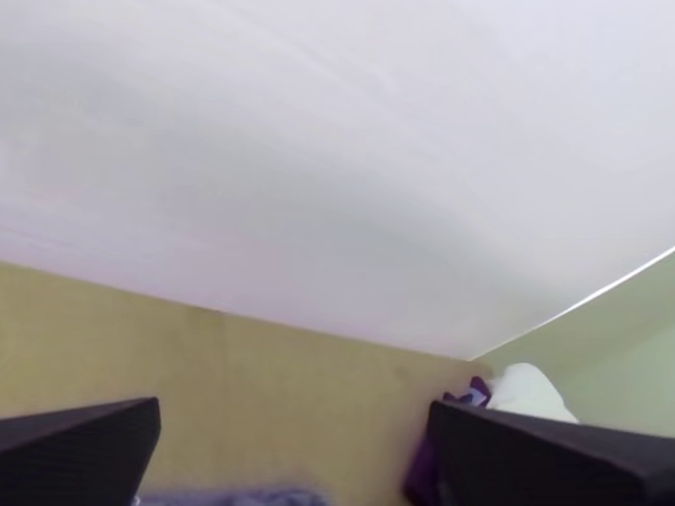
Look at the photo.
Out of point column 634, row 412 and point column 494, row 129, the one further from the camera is point column 634, row 412.
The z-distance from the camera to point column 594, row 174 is 60.3 centimeters.
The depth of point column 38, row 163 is 37.7 centimeters.
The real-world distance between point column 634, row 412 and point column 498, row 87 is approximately 180.0 centimeters.
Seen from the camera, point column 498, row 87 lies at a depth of 44.1 centimeters.
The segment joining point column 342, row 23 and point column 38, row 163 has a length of 31.9 centimeters.
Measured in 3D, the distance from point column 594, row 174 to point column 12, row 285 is 73.8 centimeters.
